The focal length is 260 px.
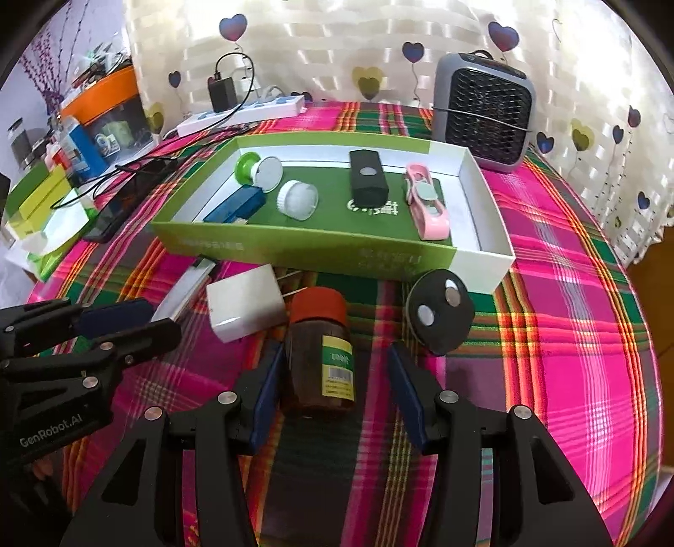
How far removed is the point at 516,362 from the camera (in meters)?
0.116

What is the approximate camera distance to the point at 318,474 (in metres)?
0.092

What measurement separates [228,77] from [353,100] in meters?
0.252

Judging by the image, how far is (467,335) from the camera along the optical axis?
129 mm

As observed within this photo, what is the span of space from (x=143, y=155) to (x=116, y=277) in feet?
1.317

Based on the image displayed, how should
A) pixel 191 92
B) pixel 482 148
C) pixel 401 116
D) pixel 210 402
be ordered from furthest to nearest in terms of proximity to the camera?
1. pixel 191 92
2. pixel 401 116
3. pixel 482 148
4. pixel 210 402

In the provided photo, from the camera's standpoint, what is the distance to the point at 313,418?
108 mm

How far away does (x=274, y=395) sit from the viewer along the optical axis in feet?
0.307

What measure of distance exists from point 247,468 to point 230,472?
0.202ft

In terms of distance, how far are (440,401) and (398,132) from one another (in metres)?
0.349

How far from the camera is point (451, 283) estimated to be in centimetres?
12.6

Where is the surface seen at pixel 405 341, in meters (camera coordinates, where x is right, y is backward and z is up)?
(0.037, -0.131, -0.031)

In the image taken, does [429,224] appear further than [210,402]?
Yes

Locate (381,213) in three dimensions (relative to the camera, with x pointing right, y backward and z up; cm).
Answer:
(3.5, -19.1, 5.3)

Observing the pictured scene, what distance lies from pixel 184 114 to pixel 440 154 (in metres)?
0.594

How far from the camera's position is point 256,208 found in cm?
19.9

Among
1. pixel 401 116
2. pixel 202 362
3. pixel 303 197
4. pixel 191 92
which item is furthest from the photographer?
pixel 191 92

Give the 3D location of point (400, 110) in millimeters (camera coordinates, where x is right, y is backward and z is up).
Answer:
(120, -390, 316)

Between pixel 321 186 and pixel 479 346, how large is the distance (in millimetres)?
177

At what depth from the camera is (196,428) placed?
0.198ft

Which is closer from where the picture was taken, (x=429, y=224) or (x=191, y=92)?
(x=429, y=224)

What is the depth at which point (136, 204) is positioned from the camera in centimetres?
23.7

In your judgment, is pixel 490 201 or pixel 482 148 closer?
pixel 490 201
